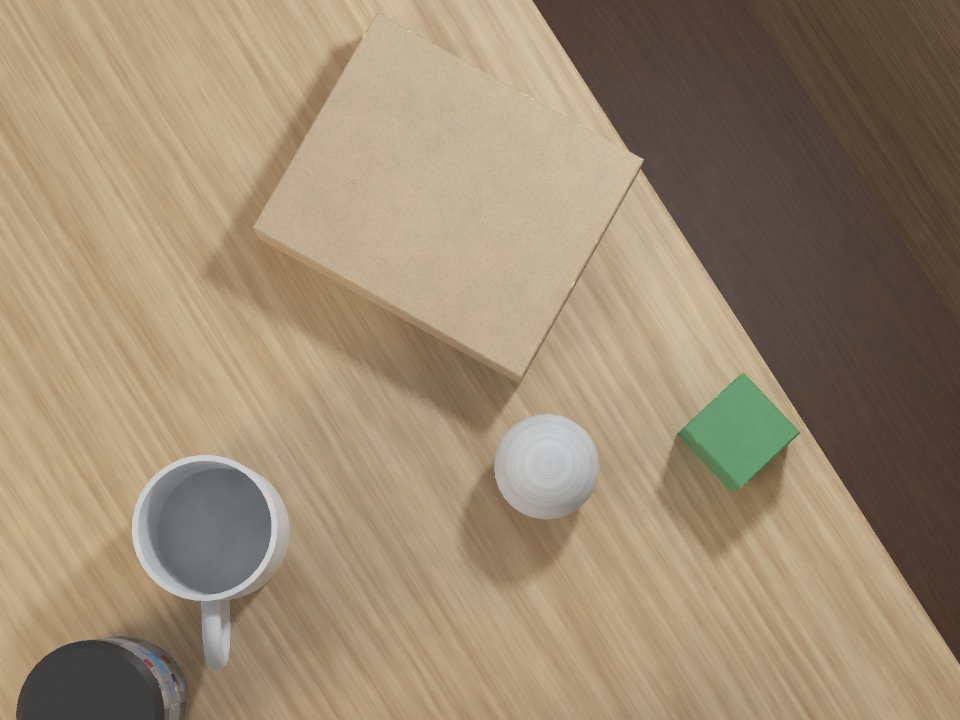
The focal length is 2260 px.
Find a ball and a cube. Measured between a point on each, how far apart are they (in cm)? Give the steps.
Ball: pixel (546, 466), depth ≈ 119.1 cm
Cube: pixel (738, 433), depth ≈ 120.6 cm
Offset in the image plane ≈ 10.4 cm
Depth offset = 120.6 - 119.1 = 1.5 cm
Distance = sqrt(offset in the image plane^2 + depth offset^2) = sqrt(10.4^2 + 1.5^2) = 10.5 cm
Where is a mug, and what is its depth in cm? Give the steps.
Position in the image: (210, 538)
Opposite edges: (133, 515), (261, 585)
Span in the image = sqrt((261 - 133)^2 + (585 - 515)^2) = 146 px
Actual span ≈ 7.6 cm
Depth = focal length * actual span / span in the image = 2260 * 7.6 / 146 = 117.6 cm
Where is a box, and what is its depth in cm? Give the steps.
Position in the image: (448, 197)
Opposite edges: (313, 122), (582, 272)
Span in the image = sqrt((582 - 313)^2 + (272 - 122)^2) = 308 px
Actual span ≈ 16.7 cm
Depth = focal length * actual span / span in the image = 2260 * 16.7 / 308 = 122.5 cm
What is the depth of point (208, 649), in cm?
117.3
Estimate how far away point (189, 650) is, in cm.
123.8
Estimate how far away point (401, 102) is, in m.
1.23
